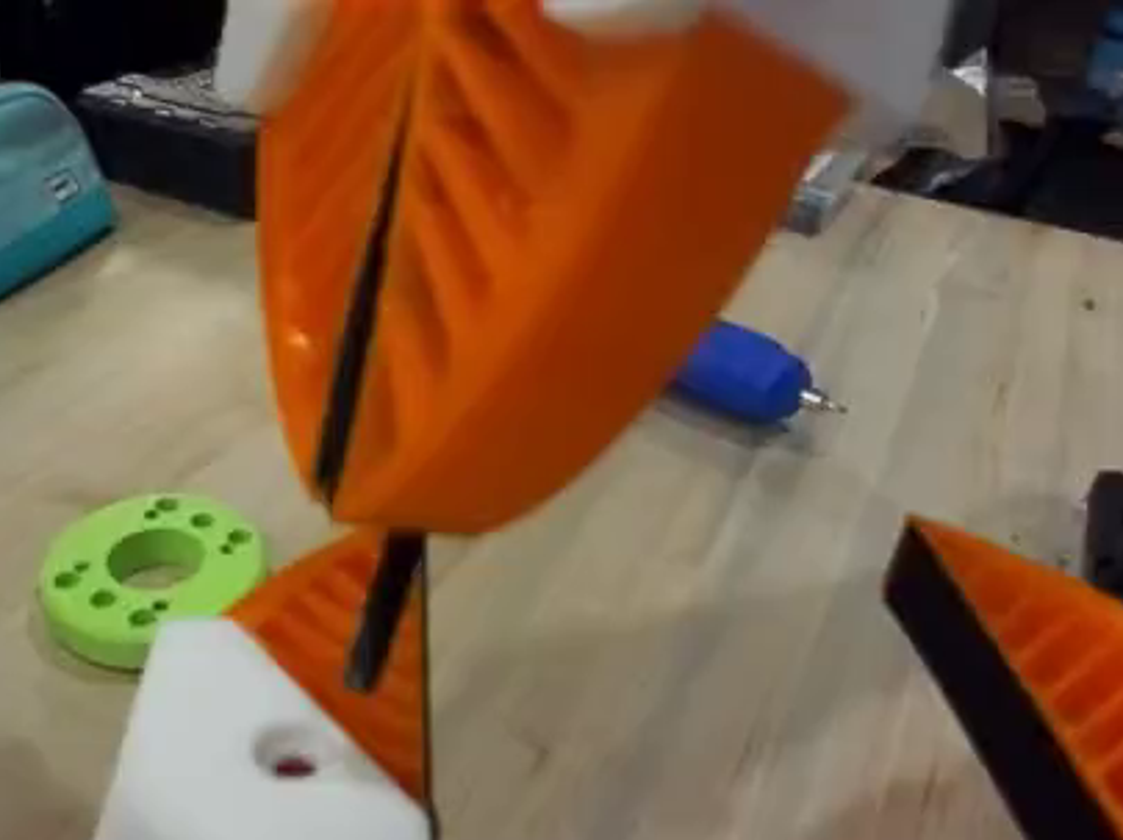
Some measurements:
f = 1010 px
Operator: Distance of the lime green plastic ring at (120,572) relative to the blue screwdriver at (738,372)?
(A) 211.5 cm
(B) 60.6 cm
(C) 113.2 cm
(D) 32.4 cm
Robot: D
